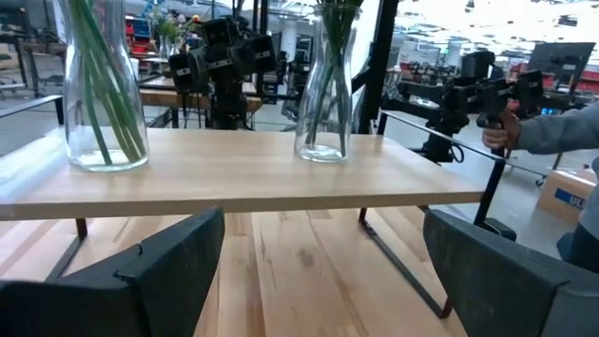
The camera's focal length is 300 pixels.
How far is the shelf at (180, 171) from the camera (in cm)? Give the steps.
Real size: about 36.0 cm
Edge pixels: (30, 176), (433, 163)
Size in pixels = sqrt((433 - 30)^2 + (176 - 163)^2) = 403 px
Depth = focal length * real size / size in pixels = 300 * 36.0 / 403 = 26.8 cm
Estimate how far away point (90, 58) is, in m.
0.221
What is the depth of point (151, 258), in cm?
6.7
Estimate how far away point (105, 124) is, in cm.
23.5
